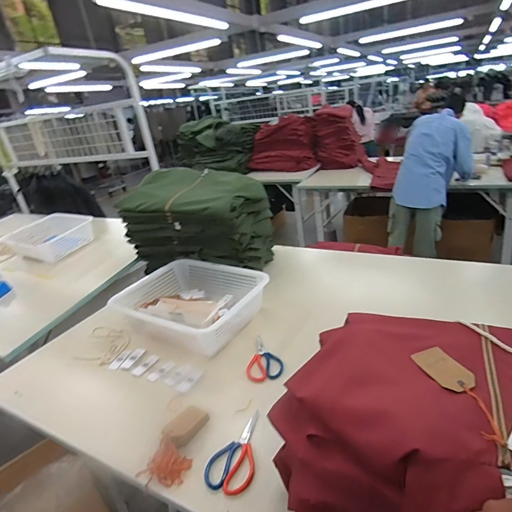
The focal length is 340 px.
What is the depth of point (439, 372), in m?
0.561
